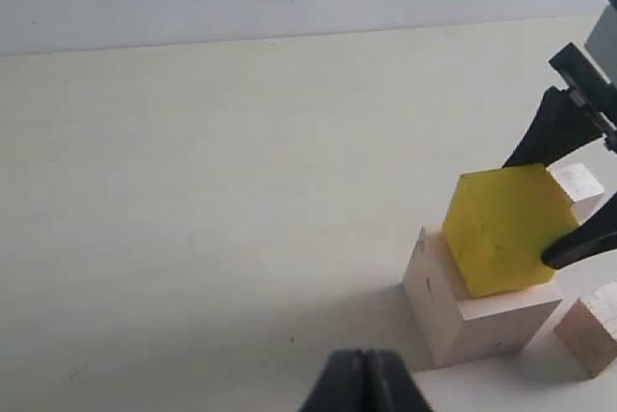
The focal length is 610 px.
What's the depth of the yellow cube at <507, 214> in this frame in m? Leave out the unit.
0.380
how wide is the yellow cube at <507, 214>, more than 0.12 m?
no
